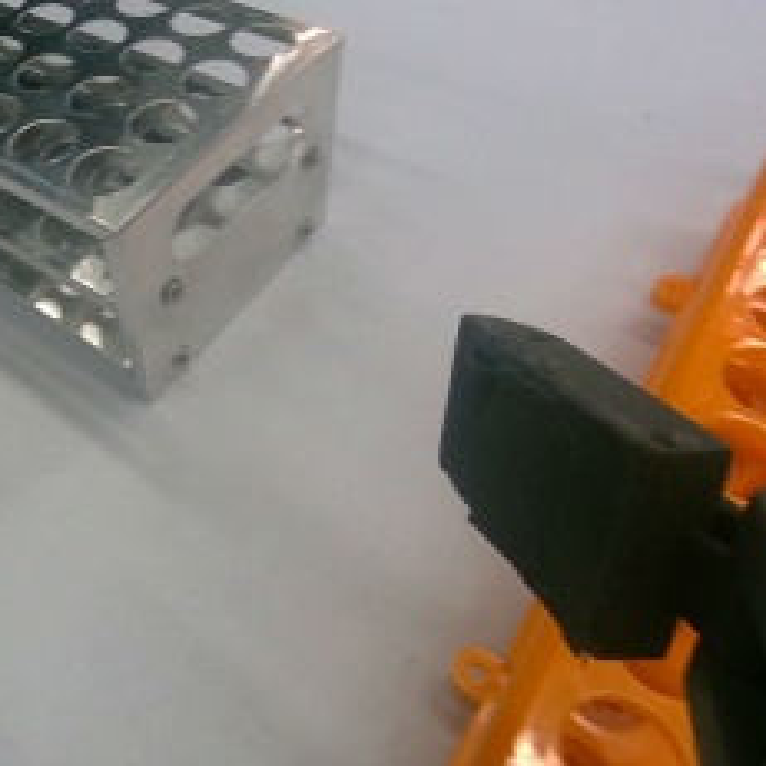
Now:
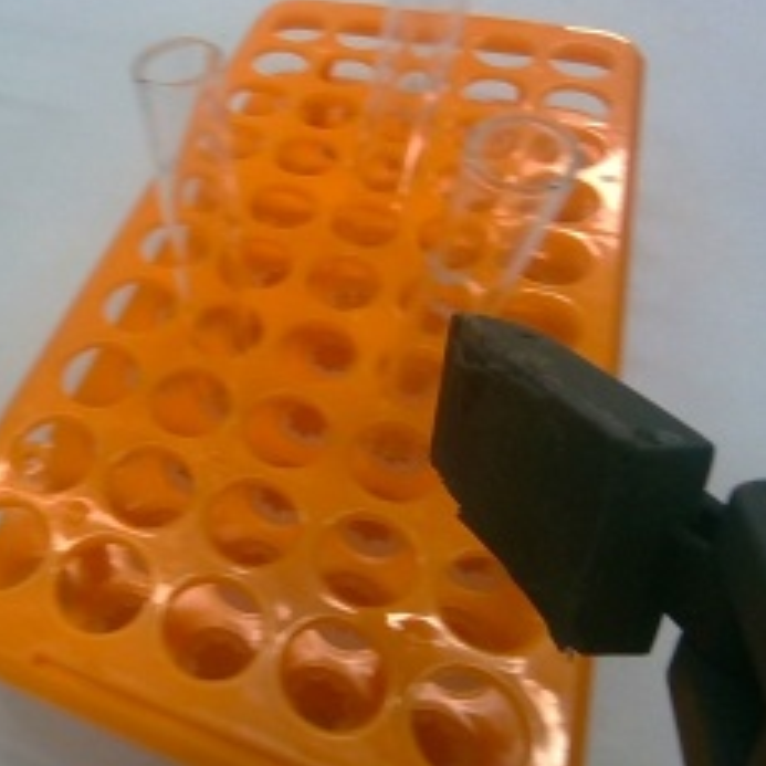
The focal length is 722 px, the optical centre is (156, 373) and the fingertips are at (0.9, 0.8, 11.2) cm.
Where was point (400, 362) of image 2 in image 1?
out of view
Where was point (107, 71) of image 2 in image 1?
[526, 145]
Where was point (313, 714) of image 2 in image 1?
out of view
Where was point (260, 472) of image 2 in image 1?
out of view
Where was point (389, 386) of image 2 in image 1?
out of view
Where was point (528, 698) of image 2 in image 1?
out of view
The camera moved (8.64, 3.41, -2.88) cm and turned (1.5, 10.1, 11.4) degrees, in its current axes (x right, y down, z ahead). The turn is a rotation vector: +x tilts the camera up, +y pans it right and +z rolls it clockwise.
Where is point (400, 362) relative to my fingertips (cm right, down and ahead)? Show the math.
Match in image 1: out of view, so can't triangulate
Depth: about 15.9 cm
Right of the camera = (x - centre x) * depth / focal length = (400 - 156) * 15.9 / 722 = 5.4 cm
Down from the camera = (y - centre y) * depth / focal length = (362 - 373) * 15.9 / 722 = -0.2 cm
From the fingertips = (right, down, depth) - fingertips = (5.4, -0.2, 15.9) - (0.9, 0.8, 11.2) = (4.5, -1.0, 4.7) cm
Would closing now pinch that exact spot? no
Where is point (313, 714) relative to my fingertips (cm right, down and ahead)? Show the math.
Match in image 1: out of view, so can't triangulate
Depth: about 12.4 cm
Right of the camera = (x - centre x) * depth / focal length = (313 - 156) * 12.4 / 722 = 2.7 cm
Down from the camera = (y - centre y) * depth / focal length = (714 - 373) * 12.4 / 722 = 5.9 cm
From the fingertips = (right, down, depth) - fingertips = (2.7, 5.9, 12.4) - (0.9, 0.8, 11.2) = (1.8, 5.1, 1.2) cm
Would closing now pinch that exact spot? no
